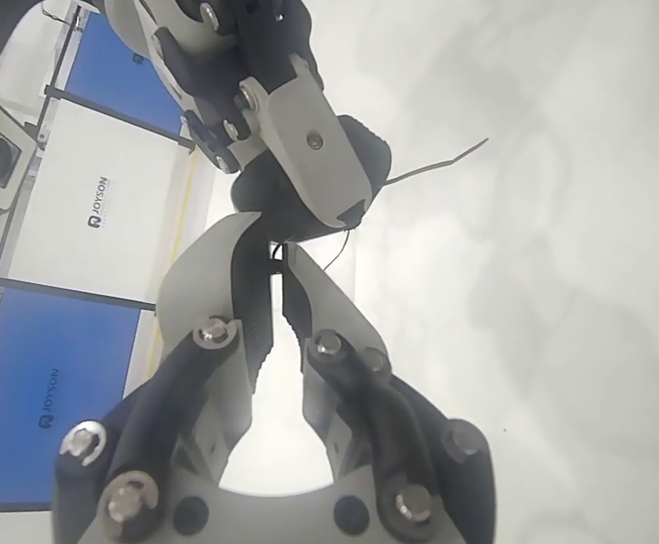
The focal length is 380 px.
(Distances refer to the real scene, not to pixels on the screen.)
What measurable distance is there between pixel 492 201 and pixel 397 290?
88 millimetres

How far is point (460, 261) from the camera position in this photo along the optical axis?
0.837 feet

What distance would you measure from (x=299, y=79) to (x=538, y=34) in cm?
21.0

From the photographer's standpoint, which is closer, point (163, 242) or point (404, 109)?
point (404, 109)

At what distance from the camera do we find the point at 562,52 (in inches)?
8.99

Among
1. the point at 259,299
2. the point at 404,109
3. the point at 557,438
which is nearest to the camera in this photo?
the point at 259,299

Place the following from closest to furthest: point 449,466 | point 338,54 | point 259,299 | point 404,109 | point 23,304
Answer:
point 449,466, point 259,299, point 404,109, point 338,54, point 23,304

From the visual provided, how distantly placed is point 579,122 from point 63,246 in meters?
3.142

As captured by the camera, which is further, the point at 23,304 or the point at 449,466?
the point at 23,304

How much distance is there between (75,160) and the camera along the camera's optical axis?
260.9cm

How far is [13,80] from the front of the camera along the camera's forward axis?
12.851ft

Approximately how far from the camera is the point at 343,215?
13.1 centimetres

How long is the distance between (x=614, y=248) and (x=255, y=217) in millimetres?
173

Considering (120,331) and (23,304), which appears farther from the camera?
(120,331)

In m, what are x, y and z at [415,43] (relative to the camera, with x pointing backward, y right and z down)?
(-0.327, 0.075, -0.198)

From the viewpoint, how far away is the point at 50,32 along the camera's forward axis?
13.012 ft

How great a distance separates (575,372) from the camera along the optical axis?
0.194m

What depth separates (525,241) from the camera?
0.740 ft

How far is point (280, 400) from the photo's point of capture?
1.223ft

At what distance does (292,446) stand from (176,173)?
3.281m

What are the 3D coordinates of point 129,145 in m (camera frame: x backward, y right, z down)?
(-2.892, -1.633, -1.035)

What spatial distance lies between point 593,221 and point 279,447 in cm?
30.2

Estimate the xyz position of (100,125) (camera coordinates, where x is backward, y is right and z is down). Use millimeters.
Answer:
(-2728, -1801, -1158)
